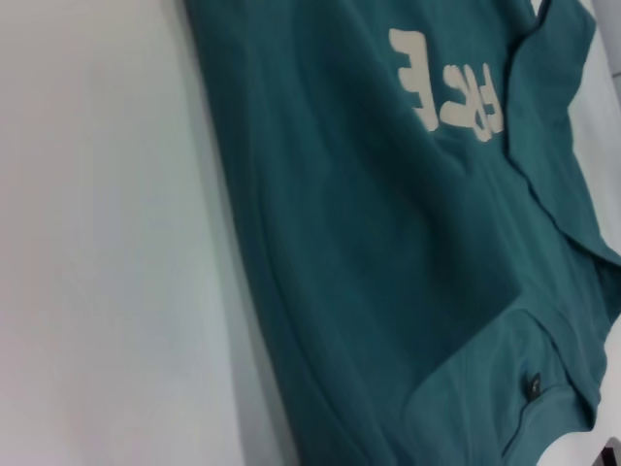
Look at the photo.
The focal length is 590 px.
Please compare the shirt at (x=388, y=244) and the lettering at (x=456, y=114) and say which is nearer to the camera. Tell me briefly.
Going with the shirt.
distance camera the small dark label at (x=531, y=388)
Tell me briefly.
Estimated at 33.3 cm.
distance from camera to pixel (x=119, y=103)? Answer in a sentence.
The camera is 16.4 cm from pixel (x=119, y=103).
